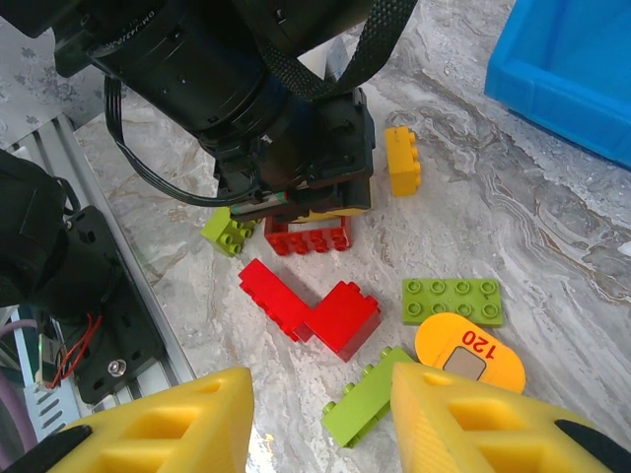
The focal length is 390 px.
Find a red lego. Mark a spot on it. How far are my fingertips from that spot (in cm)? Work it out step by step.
Where the fingertips would meet: pixel (321, 382), depth ≈ 9.3 cm
Red lego: pixel (286, 241), depth ≈ 30.2 cm
Forward = object depth − fingertip depth = 30.2 − 9.3 = 20.9 cm
Right of the fingertips ≈ -2.5 cm
Down from the fingertips ≈ -3.2 cm
Total distance = √(forward² + right² + down²) = √(20.9² + (-2.5)² + (-3.2)²) = 21.3 cm
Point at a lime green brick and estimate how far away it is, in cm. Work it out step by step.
Location: (474, 300)
Opposite edges: (403, 303), (500, 303)
Apparent span = 500 − 403 = 97 px
True span ≈ 6.2 cm
Distance from the camera = focal length × true span / apparent span = 390 × 6.2 / 97 = 24.9 cm
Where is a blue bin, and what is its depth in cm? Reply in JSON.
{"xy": [559, 66], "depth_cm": 34.0}
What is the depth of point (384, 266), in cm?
29.4
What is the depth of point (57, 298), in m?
0.292
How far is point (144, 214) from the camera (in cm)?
38.5
